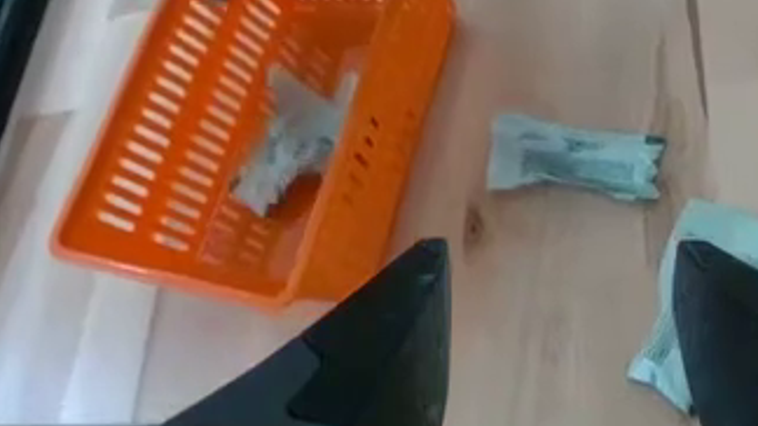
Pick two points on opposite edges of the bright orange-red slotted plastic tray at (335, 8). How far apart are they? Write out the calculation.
Physical span ≈ 11.4 cm
Edge pixels: (140, 47), (418, 130)
Span in the image = √((418 - 140)² + (130 - 47)²) = 290 px
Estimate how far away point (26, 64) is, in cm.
41.3
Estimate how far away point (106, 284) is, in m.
0.324
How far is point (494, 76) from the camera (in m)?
0.292
